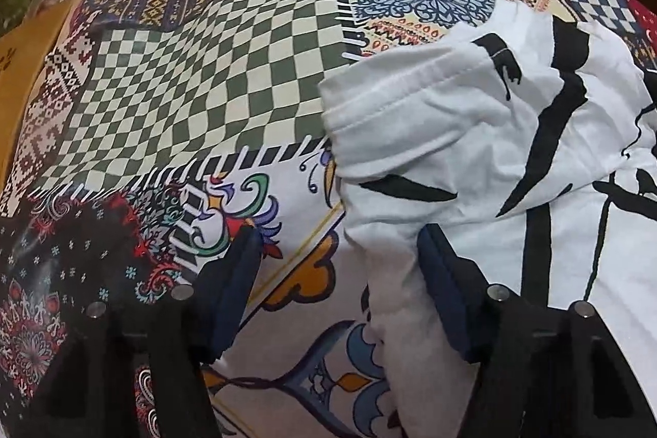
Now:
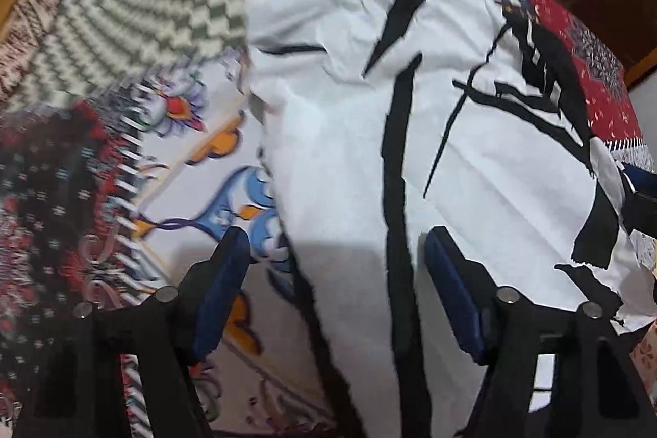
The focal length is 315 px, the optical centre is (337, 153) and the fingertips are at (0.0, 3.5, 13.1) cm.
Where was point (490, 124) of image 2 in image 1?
[635, 238]
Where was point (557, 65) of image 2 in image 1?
out of view
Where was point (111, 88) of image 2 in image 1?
[154, 182]
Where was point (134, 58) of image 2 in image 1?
[182, 135]
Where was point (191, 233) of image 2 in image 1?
[276, 397]
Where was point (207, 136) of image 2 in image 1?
[286, 265]
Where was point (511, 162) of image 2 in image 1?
[655, 284]
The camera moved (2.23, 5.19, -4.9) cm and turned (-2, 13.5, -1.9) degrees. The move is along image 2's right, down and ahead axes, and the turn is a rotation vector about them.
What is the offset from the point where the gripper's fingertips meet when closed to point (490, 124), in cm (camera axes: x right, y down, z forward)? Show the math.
Match in image 1: (635, 238)
Lens distortion: too large to triangulate
Depth ≈ 14.9 cm
Right of the camera ≈ 8.0 cm
Down from the camera ≈ -1.5 cm
From the fingertips = (right, down, depth) − fingertips = (8.0, -1.5, 14.9) − (0.0, 3.5, 13.1) = (8.0, -5.0, 1.8) cm
Between the fingers? no
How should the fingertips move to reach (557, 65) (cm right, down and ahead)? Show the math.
Match in image 1: out of view, so can't triangulate
Depth ≈ 16.5 cm
Right of the camera ≈ 14.6 cm
Down from the camera ≈ -5.8 cm
From the fingertips = (right, down, depth) − fingertips = (14.6, -5.8, 16.5) − (0.0, 3.5, 13.1) = (14.6, -9.3, 3.4) cm
Between the fingers? no
